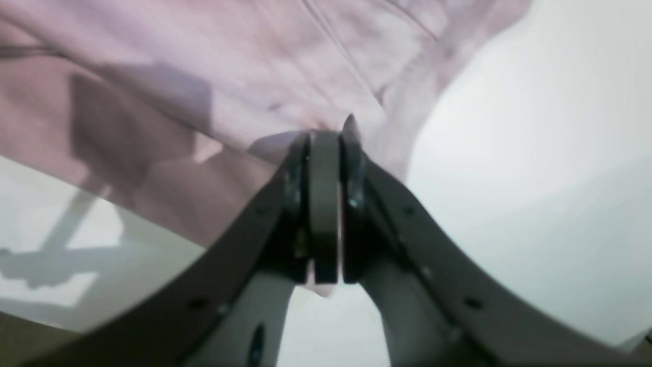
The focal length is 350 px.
The scene depth at pixel (x=346, y=266) is 3.8 inches.
Between pixel (x=419, y=107) and pixel (x=632, y=138), the one lying at greater depth is pixel (x=632, y=138).
Of pixel (x=48, y=56) and pixel (x=282, y=208), the one with the larger depth is pixel (x=48, y=56).
In this image, the depth of pixel (x=639, y=48) is roughly 7.3 inches.
Relative to the camera, pixel (x=589, y=82) sits at a depth of 7.4 inches.
The segment joining pixel (x=639, y=48) and pixel (x=419, y=107) has a length of 5.7 inches.
